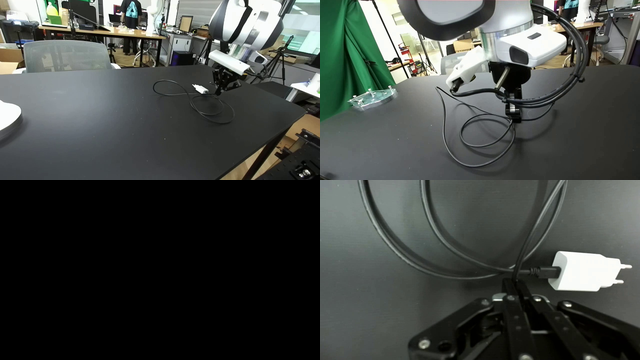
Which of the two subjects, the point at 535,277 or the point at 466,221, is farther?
the point at 535,277

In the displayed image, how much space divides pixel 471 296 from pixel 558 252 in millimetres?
105

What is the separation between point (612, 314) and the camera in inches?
9.65

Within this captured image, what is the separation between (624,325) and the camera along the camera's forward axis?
0.330ft

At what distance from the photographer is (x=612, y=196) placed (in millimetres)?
185

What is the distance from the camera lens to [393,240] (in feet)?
0.557

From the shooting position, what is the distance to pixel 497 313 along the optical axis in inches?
4.78

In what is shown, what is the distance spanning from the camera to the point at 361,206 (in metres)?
0.157

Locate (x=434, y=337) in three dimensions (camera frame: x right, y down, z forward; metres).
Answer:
(-0.022, 0.032, 0.089)

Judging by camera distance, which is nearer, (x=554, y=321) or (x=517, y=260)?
(x=554, y=321)

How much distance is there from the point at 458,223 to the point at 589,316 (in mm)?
129

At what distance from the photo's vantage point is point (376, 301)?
189 millimetres

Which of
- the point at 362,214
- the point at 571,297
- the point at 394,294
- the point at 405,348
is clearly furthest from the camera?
the point at 571,297

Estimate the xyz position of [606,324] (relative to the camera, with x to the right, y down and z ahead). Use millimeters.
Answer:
(69, 29, 101)

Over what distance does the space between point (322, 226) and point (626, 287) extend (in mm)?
332

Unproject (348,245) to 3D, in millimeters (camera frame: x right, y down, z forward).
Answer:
(-120, -23, 166)

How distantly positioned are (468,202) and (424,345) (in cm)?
12.9

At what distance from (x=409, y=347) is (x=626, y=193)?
0.773 ft

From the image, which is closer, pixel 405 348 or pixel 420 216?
pixel 405 348

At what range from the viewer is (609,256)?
0.211 m

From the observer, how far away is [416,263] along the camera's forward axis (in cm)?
18.0

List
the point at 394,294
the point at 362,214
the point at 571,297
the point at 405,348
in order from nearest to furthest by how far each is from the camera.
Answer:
1. the point at 405,348
2. the point at 362,214
3. the point at 394,294
4. the point at 571,297

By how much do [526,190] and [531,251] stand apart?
0.058m
